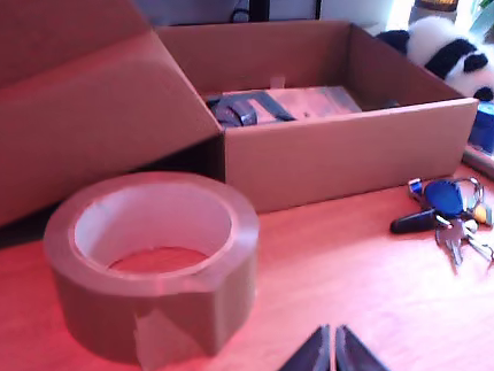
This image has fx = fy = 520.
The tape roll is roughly 9.7 centimeters across.
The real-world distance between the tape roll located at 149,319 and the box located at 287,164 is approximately 15.5 centimeters.
